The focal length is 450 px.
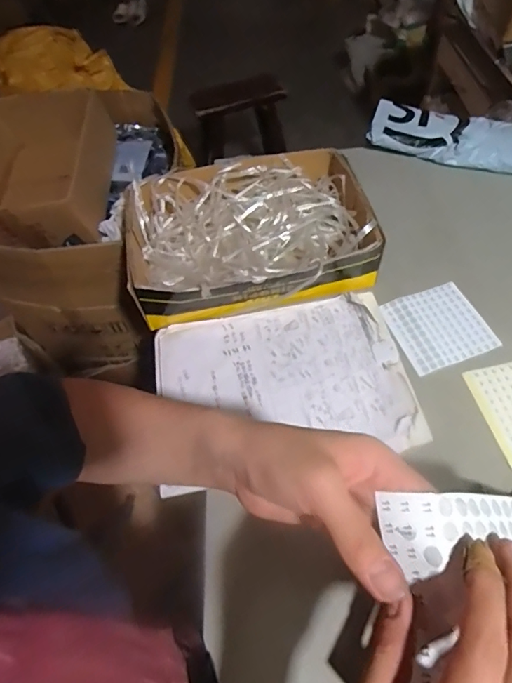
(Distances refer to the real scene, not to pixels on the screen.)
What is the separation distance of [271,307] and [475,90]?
969 millimetres

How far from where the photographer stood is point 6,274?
0.827 meters

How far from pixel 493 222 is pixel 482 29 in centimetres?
75.2

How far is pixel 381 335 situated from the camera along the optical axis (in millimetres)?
625

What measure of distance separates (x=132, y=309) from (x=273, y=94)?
3.359ft

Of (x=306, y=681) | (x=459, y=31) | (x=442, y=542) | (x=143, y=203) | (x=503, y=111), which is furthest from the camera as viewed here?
(x=459, y=31)

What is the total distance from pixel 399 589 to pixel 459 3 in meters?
1.435

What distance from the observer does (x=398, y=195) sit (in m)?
0.770

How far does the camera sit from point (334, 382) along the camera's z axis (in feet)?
1.988

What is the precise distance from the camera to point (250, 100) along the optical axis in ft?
4.789

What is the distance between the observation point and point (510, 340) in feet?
2.058

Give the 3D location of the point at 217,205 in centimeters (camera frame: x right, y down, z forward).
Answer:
(-6.1, -21.7, 69.3)

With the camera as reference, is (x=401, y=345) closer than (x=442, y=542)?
No

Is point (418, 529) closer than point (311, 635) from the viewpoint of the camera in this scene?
Yes

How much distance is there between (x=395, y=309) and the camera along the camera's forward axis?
2.178ft

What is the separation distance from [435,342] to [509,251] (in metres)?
0.232

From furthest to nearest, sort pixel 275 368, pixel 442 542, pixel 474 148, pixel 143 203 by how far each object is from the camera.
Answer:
pixel 474 148, pixel 143 203, pixel 275 368, pixel 442 542

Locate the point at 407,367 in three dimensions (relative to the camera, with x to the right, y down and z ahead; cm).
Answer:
(20.2, 3.1, 61.7)

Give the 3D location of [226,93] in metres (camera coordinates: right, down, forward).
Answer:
(-0.101, -0.843, 1.429)

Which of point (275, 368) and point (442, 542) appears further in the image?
point (275, 368)

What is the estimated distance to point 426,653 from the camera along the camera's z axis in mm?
274

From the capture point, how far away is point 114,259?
77.0cm

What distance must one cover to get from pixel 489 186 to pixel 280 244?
0.429 meters
